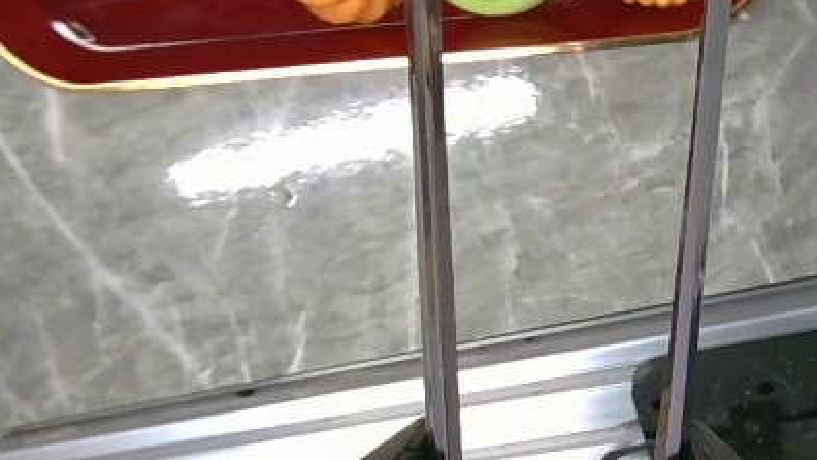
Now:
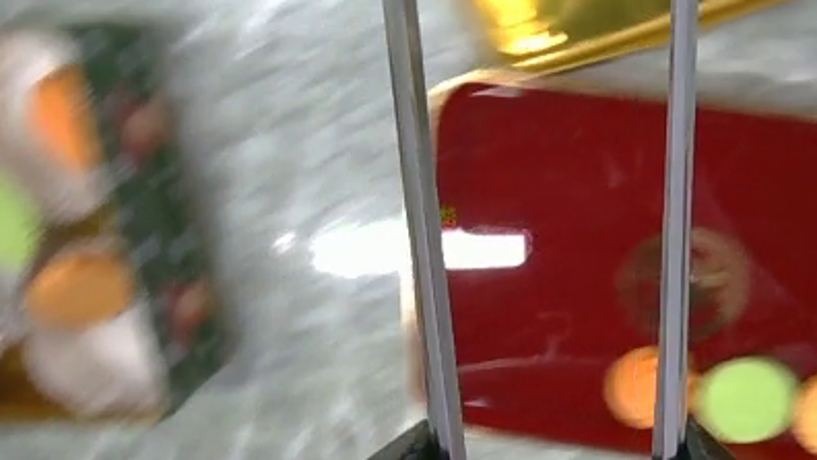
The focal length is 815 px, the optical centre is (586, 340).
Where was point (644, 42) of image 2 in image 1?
out of view
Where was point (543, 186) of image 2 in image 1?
out of view
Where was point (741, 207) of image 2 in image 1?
out of view
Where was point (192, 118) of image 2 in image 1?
out of view
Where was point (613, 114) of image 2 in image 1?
out of view
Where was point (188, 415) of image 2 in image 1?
out of view
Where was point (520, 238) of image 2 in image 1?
out of view
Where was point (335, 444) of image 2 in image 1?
out of view
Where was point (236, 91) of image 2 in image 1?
out of view
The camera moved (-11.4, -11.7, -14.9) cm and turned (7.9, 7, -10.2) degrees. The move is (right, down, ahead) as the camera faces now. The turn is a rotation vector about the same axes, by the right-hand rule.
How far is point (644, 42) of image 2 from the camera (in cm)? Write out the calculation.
In image 1: out of view, so can't triangulate
Estimated depth ≈ 32.9 cm
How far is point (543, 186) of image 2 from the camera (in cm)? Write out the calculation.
In image 1: out of view, so can't triangulate
Estimated depth ≈ 35.5 cm
